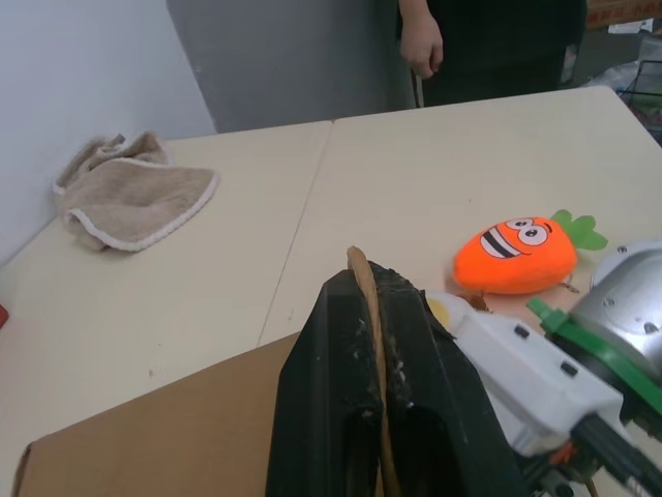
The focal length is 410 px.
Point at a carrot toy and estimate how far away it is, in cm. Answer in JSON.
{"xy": [522, 256], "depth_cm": 29.9}
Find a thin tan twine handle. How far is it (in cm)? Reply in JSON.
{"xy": [357, 263], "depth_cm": 9.0}
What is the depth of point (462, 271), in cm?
31.9
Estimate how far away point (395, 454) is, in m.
0.061
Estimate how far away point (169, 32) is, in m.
0.852
